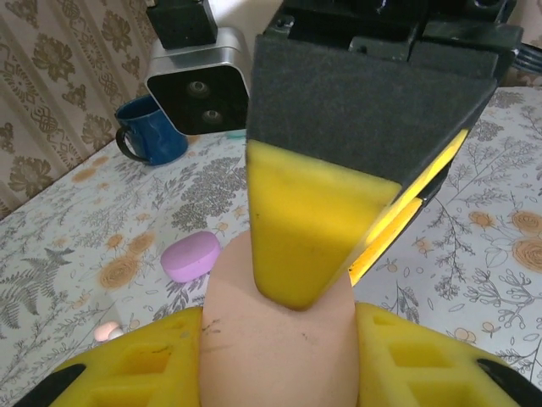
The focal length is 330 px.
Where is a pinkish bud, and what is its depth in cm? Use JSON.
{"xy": [107, 331], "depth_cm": 28.4}
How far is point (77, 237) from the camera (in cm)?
41.5
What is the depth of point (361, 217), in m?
0.07
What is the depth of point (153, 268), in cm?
34.9
